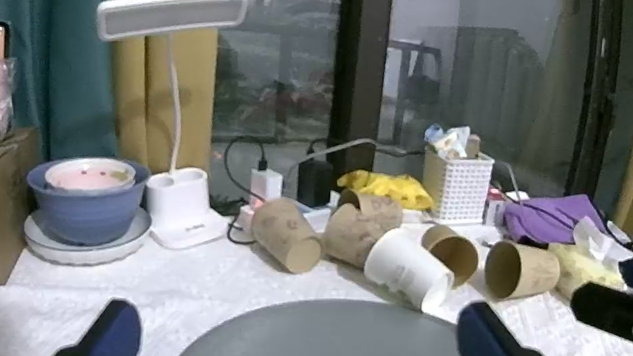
What would you say the width of the white cup at (397, 264) is in m? Answer: 0.055
How do the blue bowl and the white perforated basket compare, which is closer to the camera? Answer: blue bowl
